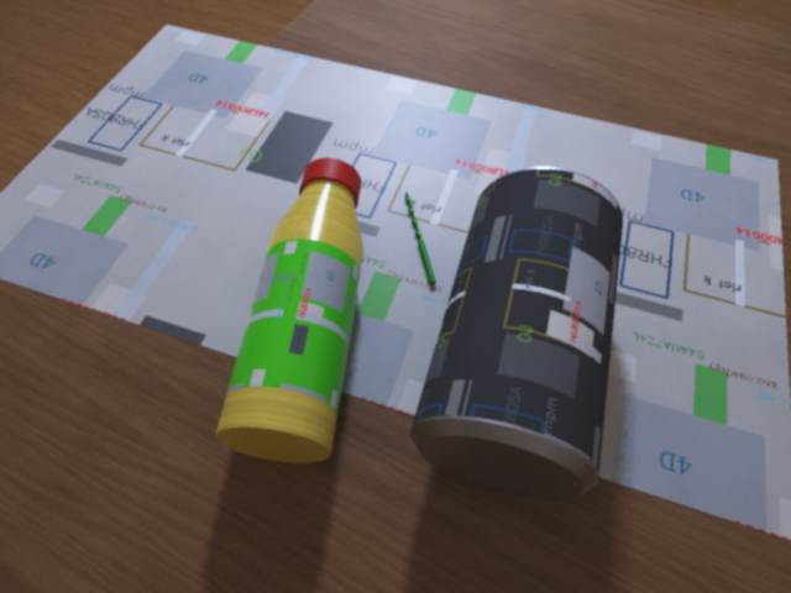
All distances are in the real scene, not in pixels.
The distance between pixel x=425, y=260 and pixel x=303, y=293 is 3.2 inches.
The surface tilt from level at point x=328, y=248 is 26°.
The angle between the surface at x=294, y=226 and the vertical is 71°.
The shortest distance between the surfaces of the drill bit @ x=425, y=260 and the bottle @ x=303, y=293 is 1.1 inches.
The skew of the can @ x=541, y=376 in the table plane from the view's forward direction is 16°.
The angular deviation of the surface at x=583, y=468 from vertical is 27°.
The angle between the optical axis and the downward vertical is 32°.
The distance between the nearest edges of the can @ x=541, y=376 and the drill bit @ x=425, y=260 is 0.8 inches.
